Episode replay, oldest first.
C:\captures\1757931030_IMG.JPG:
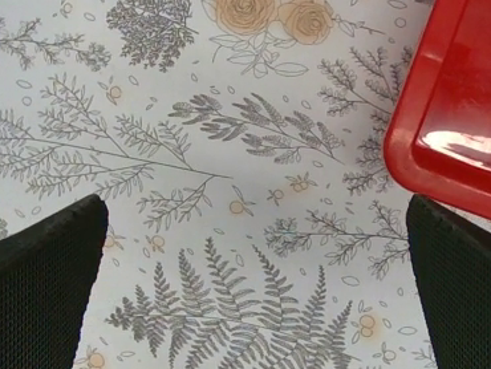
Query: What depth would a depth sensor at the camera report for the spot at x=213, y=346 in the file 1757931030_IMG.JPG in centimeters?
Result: 34.2 centimeters
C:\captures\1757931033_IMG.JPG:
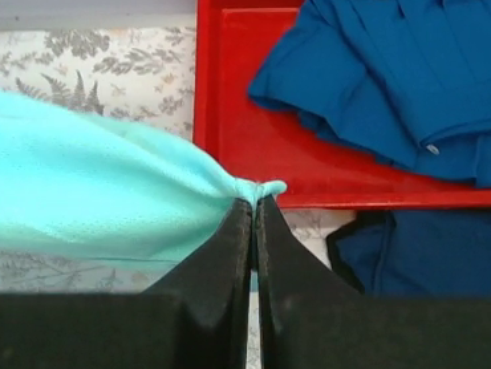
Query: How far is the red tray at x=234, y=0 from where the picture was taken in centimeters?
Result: 61.9 centimeters
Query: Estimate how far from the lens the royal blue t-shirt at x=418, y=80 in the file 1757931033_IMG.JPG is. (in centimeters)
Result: 53.8 centimeters
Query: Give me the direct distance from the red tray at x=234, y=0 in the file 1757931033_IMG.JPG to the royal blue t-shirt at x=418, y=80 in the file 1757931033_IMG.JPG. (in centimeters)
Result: 24.1 centimeters
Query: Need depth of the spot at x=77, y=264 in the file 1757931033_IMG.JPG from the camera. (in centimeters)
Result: 55.2 centimeters
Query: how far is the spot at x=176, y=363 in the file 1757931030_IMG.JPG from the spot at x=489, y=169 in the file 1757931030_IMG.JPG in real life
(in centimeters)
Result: 22.9 centimeters
